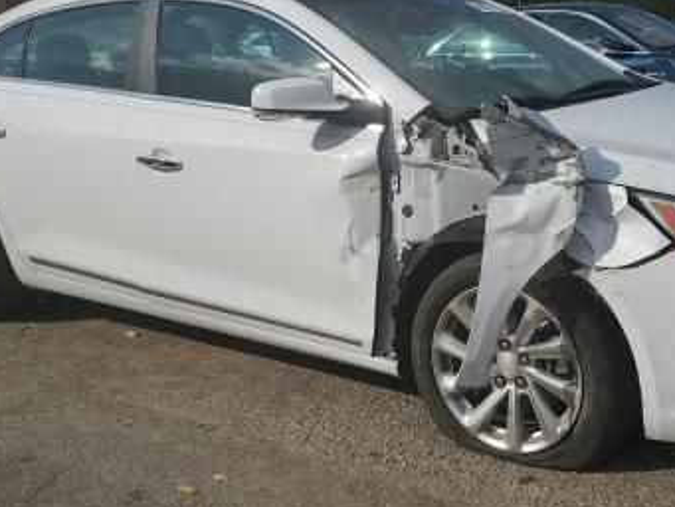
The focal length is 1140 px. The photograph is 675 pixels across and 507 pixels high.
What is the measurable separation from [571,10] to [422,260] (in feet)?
25.6

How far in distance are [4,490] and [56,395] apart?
2.96ft

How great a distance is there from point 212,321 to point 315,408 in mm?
571

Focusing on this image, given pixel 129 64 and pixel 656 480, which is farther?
pixel 129 64

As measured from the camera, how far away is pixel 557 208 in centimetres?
340

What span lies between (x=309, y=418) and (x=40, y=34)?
230cm

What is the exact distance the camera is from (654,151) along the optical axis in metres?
3.49

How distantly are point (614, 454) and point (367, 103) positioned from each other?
4.71 feet

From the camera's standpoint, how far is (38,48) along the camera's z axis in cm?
530

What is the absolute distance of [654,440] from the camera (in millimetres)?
3679

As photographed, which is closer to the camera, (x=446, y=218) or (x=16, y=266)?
(x=446, y=218)

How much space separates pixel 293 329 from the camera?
4.24 metres

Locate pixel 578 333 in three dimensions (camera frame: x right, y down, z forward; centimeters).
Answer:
(73, 24, 343)

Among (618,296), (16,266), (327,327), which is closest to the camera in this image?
(618,296)

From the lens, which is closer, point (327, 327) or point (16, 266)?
point (327, 327)

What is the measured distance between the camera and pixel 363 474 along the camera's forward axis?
12.3 ft

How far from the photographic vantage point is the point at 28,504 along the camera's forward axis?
145 inches

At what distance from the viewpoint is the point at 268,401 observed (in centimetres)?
445

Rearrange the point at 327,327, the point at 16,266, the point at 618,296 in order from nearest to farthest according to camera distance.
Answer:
the point at 618,296, the point at 327,327, the point at 16,266

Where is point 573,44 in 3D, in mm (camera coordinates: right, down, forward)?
(1039, -922, 4966)

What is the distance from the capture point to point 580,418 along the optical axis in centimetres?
350

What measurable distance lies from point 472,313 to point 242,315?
3.53ft

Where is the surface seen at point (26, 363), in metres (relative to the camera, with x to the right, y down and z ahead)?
(-1.34, 0.48, 5.10)
